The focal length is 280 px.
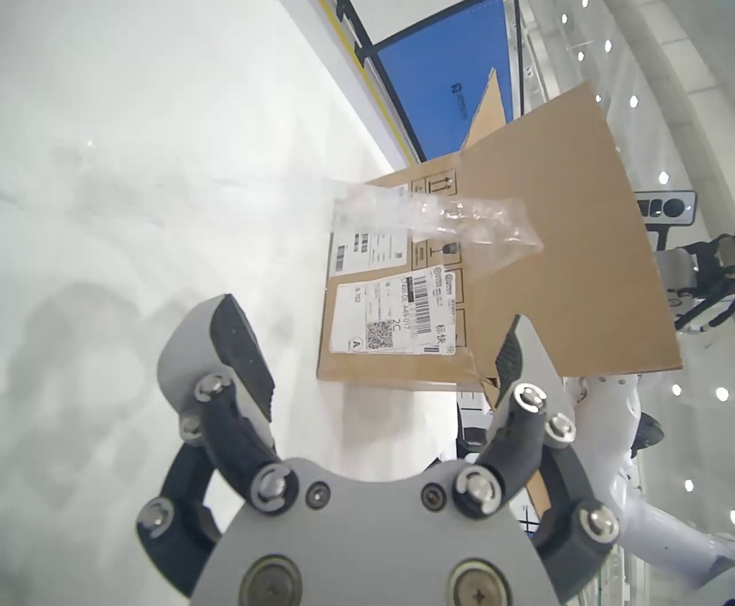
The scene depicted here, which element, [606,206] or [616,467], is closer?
[606,206]

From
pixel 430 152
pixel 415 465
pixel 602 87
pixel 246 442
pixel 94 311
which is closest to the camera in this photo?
pixel 246 442

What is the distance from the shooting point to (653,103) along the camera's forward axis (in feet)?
13.433

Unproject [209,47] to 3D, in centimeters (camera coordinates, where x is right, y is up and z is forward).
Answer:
(-13.5, 20.8, 20.6)

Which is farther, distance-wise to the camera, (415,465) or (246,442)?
(415,465)

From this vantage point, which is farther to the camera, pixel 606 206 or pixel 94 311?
pixel 606 206

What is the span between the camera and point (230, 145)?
220 mm

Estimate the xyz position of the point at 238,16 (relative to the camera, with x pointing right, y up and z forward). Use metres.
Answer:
(-0.127, 0.266, 0.232)

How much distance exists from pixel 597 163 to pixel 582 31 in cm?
748.4

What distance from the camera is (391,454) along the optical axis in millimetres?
433

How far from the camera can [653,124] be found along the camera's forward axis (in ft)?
13.834

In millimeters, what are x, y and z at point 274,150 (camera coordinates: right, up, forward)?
(-99, 151, 266)

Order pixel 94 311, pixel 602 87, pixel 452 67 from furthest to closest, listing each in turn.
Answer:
pixel 602 87 → pixel 452 67 → pixel 94 311

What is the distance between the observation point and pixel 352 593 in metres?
0.044

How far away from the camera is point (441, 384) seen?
0.233 metres

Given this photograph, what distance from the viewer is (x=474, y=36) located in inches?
74.47

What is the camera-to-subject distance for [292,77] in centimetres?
29.8

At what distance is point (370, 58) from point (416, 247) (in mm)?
2628

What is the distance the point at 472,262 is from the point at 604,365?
0.384ft

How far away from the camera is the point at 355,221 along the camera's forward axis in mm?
316

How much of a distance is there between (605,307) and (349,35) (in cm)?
264.0

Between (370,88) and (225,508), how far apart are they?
2743mm

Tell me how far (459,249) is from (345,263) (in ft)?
0.401
